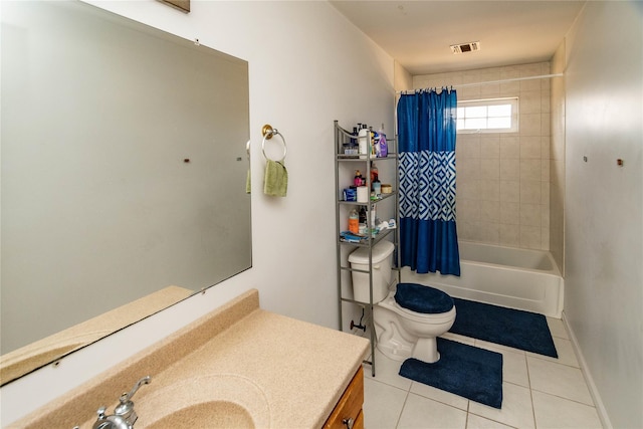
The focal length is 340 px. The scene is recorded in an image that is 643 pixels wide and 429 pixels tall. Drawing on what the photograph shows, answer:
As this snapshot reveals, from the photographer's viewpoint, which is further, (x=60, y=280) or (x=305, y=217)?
(x=305, y=217)

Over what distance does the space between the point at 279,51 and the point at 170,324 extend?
4.29 feet

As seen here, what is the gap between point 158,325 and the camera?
3.59 ft

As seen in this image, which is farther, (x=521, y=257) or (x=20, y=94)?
(x=521, y=257)

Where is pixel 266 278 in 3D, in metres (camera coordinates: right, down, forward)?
(-0.26, 0.30, 1.60)

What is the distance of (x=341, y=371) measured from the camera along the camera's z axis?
3.38ft

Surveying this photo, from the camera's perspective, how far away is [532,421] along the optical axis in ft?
5.99

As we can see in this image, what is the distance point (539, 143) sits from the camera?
3607 millimetres

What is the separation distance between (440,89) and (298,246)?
2236mm

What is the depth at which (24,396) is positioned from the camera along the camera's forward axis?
779mm

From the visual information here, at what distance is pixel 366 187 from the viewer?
7.27 feet

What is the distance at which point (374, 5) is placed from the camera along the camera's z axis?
2145 millimetres

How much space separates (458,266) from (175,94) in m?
2.96

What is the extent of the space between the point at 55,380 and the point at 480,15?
2922 mm

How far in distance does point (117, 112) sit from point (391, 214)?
8.63 ft

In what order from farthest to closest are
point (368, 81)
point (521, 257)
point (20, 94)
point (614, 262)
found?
point (521, 257)
point (368, 81)
point (614, 262)
point (20, 94)

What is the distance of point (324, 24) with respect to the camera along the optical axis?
2047 mm

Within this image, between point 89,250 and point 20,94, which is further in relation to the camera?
point 89,250

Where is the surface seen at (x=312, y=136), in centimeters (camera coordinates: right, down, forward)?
(-5, -45, 193)

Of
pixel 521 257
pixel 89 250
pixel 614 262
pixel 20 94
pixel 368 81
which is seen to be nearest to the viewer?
pixel 20 94

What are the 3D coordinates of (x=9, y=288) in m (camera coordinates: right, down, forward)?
(-0.70, 0.17, 0.76)

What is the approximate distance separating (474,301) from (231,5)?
10.5ft

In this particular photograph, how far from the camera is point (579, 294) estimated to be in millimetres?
2354
